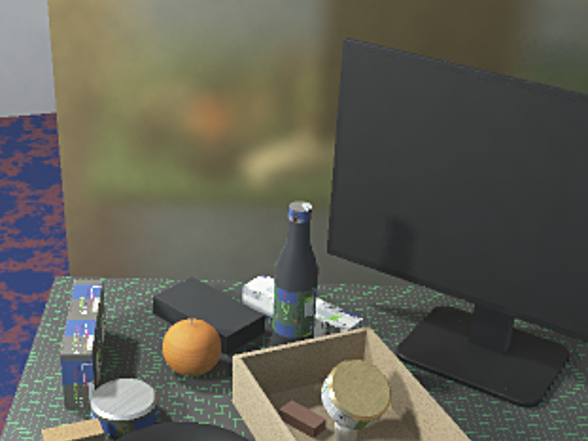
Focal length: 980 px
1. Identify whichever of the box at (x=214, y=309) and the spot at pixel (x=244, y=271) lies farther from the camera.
the spot at pixel (x=244, y=271)
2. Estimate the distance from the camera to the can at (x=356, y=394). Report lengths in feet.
about 4.0 feet
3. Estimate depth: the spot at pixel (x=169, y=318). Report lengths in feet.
about 4.8 feet
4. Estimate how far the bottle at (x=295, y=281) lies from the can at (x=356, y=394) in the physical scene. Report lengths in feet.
about 0.6 feet
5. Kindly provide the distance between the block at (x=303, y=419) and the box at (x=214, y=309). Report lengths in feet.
about 0.9 feet
